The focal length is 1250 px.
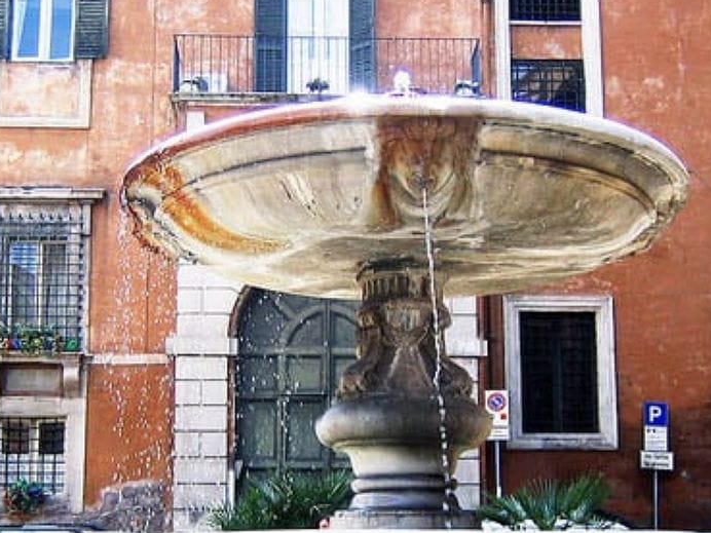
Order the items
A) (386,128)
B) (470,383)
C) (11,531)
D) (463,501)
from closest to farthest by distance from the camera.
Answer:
1. (386,128)
2. (470,383)
3. (11,531)
4. (463,501)

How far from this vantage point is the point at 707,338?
17.0 meters

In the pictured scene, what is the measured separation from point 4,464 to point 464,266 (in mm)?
11267

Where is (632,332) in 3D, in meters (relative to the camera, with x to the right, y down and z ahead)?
(3.76, 0.89, 16.89)

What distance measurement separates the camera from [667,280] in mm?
17088

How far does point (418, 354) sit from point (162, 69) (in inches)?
475

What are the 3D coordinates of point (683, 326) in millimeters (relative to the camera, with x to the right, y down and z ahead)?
(4475, 813, 16956)

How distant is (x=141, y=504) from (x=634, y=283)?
23.8 ft

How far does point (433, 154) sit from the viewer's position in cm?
508

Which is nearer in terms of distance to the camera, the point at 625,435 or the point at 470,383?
the point at 470,383

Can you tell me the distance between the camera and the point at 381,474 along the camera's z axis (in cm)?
590

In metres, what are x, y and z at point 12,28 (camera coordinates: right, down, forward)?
(-4.78, -3.32, 17.66)

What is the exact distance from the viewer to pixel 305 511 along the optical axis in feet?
36.6

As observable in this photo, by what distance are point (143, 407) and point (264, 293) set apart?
2247 mm

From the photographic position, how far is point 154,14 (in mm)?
17616

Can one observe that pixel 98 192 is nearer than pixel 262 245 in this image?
No

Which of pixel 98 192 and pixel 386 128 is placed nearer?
pixel 386 128

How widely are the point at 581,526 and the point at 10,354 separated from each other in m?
8.96

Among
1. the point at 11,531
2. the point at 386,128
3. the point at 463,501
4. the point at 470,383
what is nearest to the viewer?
the point at 386,128

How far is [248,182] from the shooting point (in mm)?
5468

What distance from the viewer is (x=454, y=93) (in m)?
16.9

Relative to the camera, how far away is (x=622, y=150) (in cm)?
538

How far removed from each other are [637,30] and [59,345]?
917 centimetres
